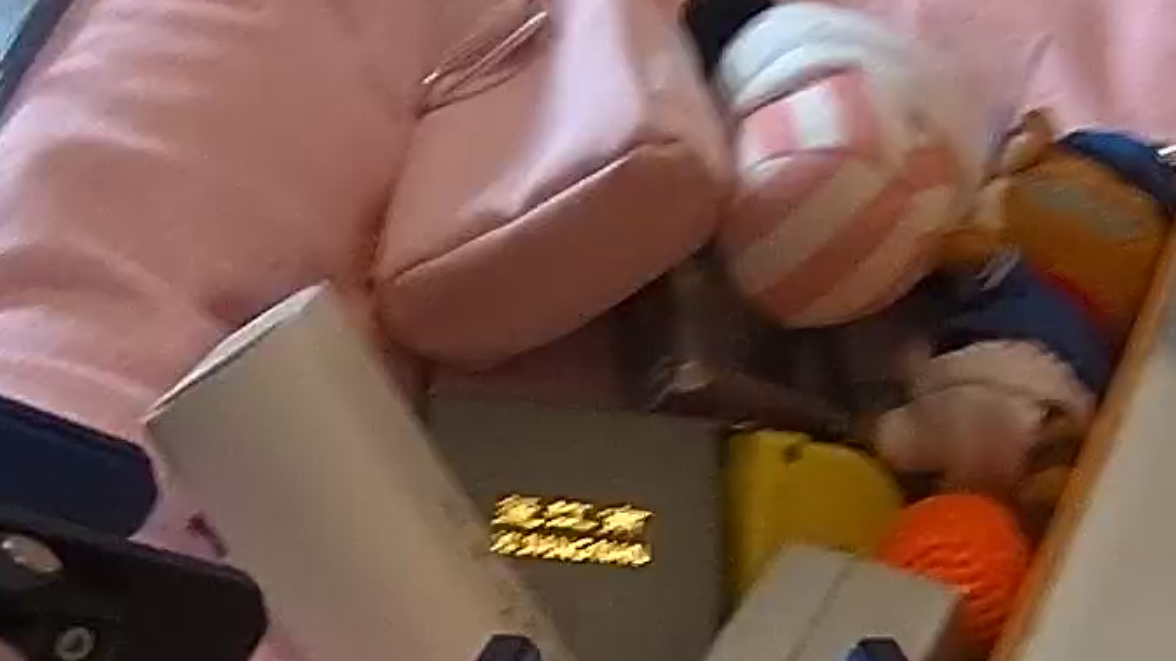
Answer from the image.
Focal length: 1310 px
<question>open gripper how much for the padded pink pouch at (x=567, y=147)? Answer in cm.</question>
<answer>9.3 centimetres.</answer>
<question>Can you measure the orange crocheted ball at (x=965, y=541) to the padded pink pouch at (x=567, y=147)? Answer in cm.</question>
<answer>12.4 centimetres.</answer>
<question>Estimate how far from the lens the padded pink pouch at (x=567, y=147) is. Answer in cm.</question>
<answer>29.1 centimetres.</answer>
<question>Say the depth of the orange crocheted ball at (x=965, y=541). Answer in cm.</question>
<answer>27.9 centimetres.</answer>
